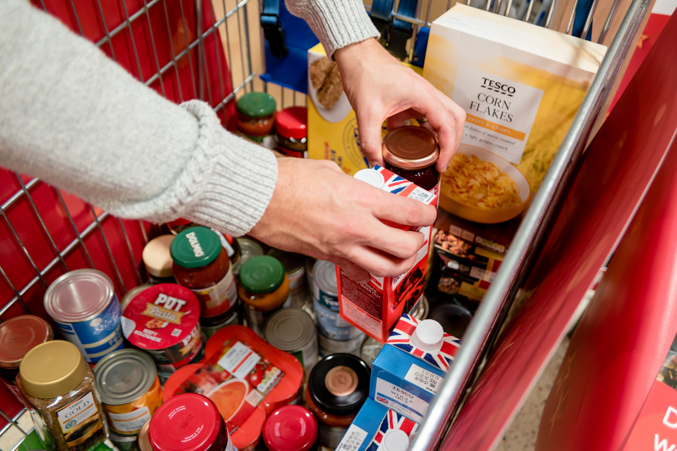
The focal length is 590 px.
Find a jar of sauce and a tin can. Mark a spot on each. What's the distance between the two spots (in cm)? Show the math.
Jar of sauce: pixel (205, 272), depth ≈ 72.5 cm
Tin can: pixel (86, 312), depth ≈ 64.5 cm
Gap in the image plane ≈ 11.8 cm
Depth gap = 72.5 − 64.5 = 8.0 cm
Straight-line distance = √(gap in the image plane² + depth gap²) = √(11.8² + 8.0²) = 14.3 cm
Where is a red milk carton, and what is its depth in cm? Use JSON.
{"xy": [385, 291], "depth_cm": 53.8}
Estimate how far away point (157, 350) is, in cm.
67.6
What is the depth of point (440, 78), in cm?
65.8
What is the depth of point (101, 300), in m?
0.655
